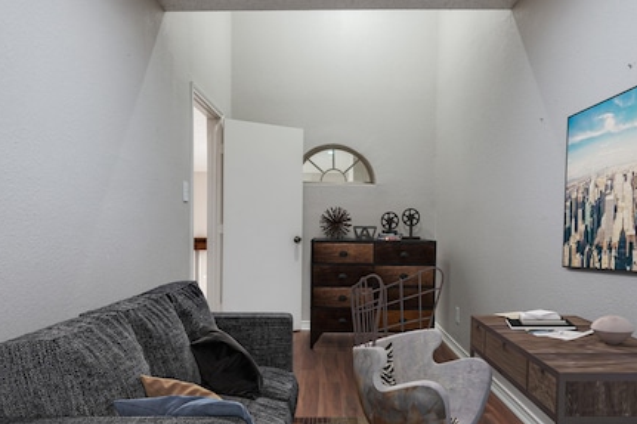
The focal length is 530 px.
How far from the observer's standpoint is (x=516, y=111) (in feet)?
10.5

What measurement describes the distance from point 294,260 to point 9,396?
3.86 metres

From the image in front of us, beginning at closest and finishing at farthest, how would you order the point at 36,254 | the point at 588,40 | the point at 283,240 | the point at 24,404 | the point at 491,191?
the point at 24,404
the point at 36,254
the point at 588,40
the point at 491,191
the point at 283,240

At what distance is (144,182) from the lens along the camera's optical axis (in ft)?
9.90

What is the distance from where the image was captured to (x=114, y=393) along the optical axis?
1443mm

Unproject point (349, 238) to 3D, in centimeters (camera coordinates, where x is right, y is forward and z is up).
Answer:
(31, 526, -27)

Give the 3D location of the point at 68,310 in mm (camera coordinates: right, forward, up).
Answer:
(-1012, 2165, -403)

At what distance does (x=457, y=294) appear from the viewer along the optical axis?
4.56 meters

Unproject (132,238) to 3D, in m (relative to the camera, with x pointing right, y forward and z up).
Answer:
(-0.99, 2.84, -0.14)

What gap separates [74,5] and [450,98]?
3.53 m

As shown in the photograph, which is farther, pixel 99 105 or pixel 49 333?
pixel 99 105

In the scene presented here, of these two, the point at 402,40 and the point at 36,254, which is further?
the point at 402,40

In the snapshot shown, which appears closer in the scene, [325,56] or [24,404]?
[24,404]

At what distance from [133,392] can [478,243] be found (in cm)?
298

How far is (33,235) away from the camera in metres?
1.91

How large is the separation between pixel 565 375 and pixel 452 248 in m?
3.33

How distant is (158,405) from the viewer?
1371mm

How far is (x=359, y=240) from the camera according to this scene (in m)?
4.92

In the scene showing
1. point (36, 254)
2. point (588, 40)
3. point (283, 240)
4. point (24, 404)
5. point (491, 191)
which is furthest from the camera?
point (283, 240)

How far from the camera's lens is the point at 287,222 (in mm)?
5102

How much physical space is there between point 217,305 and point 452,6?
325cm

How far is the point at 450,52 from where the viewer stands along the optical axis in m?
5.02

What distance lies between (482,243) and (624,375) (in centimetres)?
242
